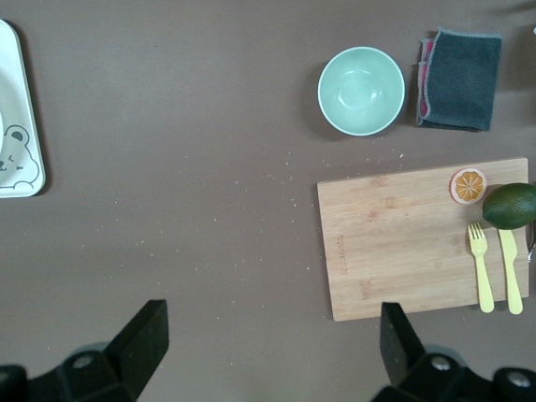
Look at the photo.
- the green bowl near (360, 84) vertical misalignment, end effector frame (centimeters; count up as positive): 15.5
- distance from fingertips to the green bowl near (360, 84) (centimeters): 42.8
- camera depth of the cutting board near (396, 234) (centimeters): 57.7
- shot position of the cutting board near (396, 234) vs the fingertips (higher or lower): higher
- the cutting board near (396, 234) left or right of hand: right
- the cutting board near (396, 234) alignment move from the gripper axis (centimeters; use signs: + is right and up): [16.5, -7.6]
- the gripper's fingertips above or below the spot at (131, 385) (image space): above
